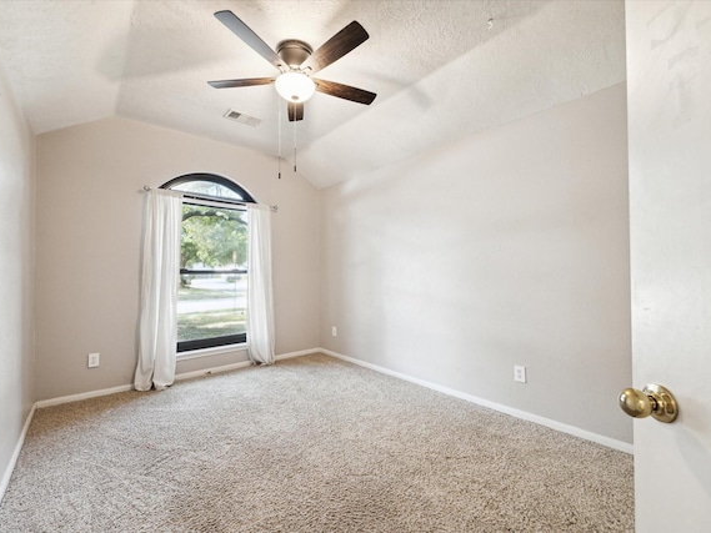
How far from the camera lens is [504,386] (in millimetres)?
2707

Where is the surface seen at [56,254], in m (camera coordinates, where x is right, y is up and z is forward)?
(-2.53, 0.11, 2.72)

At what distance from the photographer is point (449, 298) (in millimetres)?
3087

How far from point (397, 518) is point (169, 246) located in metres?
2.97

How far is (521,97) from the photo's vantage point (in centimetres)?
248

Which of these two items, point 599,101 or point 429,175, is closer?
point 599,101

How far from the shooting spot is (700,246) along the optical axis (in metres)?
0.54

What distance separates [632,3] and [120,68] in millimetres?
2776

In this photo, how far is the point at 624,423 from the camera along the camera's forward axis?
2124 mm

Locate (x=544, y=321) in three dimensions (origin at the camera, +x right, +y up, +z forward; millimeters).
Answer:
(1366, -399, 2502)

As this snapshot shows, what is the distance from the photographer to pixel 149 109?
291 centimetres

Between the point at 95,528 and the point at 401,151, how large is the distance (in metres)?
3.45

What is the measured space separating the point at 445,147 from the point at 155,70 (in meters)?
2.42

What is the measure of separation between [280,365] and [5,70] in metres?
3.26

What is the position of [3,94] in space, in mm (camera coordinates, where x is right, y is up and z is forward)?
(-1873, 916, 1694)

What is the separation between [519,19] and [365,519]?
9.09 feet

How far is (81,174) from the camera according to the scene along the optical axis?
9.31 ft

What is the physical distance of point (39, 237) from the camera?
2642mm

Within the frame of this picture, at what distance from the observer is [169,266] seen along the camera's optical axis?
322 cm

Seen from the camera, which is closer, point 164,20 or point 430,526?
point 430,526

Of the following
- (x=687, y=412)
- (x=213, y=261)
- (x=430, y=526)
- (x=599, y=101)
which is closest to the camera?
(x=687, y=412)

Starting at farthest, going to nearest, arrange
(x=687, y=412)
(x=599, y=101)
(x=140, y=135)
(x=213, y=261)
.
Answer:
1. (x=213, y=261)
2. (x=140, y=135)
3. (x=599, y=101)
4. (x=687, y=412)

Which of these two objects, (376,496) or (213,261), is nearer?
(376,496)
